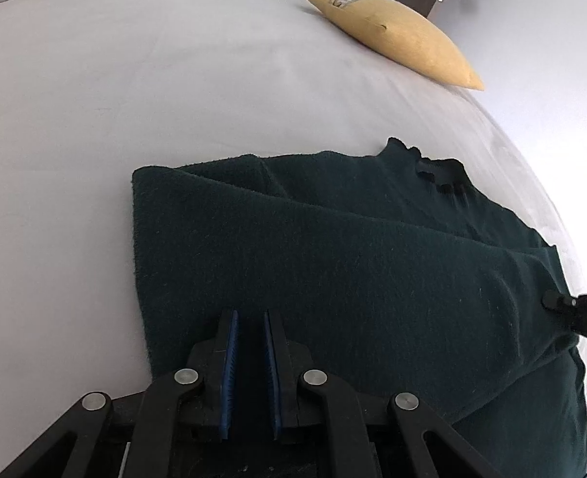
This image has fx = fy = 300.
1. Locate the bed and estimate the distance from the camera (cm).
(62,171), 13.1 cm
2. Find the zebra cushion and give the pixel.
No zebra cushion in view, so I can't say.
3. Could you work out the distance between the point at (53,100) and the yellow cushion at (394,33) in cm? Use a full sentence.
Measured point to point, the point at (53,100) and the yellow cushion at (394,33) are 63.5 cm apart.
